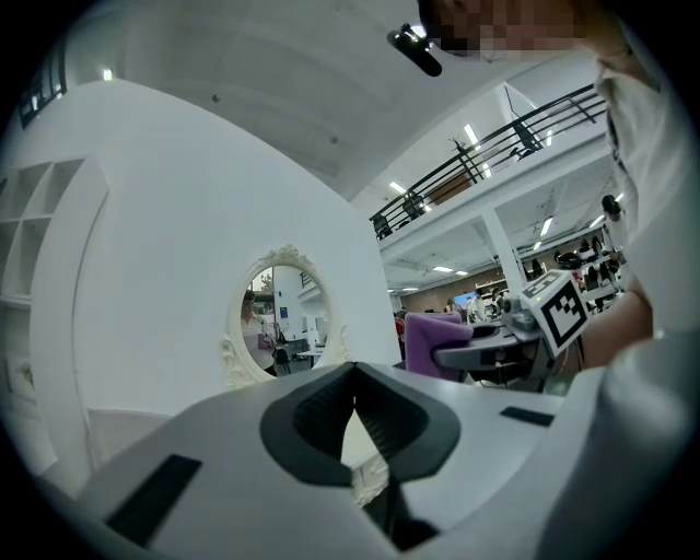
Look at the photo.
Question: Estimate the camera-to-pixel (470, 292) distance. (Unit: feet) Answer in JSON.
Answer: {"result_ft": 17.7}

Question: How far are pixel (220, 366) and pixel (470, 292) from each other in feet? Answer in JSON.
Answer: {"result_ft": 23.2}

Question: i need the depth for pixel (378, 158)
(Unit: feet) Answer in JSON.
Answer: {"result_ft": 11.3}

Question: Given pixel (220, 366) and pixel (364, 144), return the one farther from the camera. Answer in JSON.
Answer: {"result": "pixel (364, 144)"}

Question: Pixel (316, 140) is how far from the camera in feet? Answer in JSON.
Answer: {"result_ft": 10.0}

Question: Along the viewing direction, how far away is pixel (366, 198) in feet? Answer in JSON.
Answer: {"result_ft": 15.7}

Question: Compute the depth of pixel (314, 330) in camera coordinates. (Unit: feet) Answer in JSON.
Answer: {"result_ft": 2.8}

